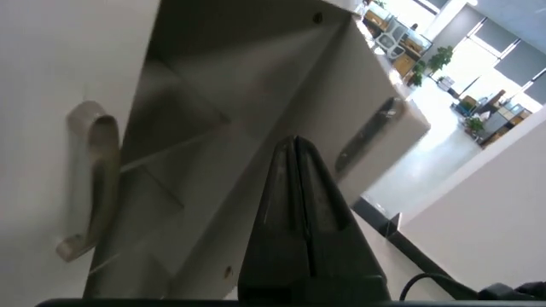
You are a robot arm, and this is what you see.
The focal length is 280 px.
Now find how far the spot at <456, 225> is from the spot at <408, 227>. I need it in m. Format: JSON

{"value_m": 0.2}

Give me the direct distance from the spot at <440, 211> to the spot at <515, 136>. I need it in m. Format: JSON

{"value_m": 0.4}

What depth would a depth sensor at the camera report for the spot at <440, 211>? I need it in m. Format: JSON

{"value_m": 1.3}

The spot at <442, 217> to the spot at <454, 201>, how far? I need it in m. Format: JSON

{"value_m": 0.1}

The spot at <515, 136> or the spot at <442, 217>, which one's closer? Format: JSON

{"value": "spot at <515, 136>"}

